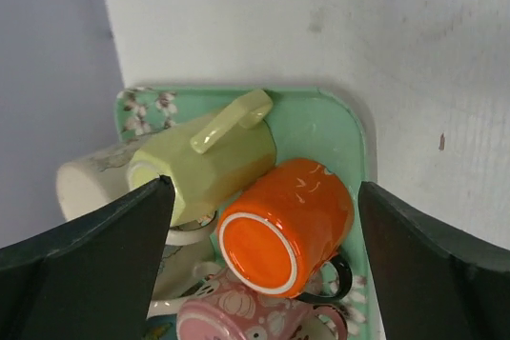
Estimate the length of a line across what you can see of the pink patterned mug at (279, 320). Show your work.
Real span ≈ 15.8 cm
Opposite edges: (176, 320), (345, 320)
Span in the image = 345 − 176 = 169 px
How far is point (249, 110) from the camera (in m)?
0.286
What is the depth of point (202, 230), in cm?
34.7
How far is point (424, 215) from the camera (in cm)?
10.5
